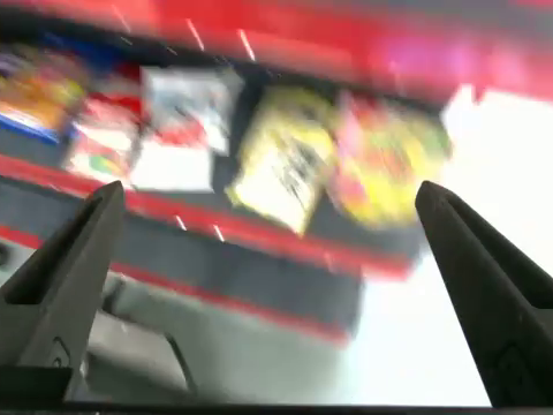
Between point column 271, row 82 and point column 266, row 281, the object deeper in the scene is point column 266, row 281.
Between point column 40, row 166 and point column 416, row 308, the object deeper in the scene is point column 416, row 308.
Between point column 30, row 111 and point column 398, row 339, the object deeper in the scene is point column 398, row 339.
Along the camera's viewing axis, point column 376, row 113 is 53.1 centimetres out.
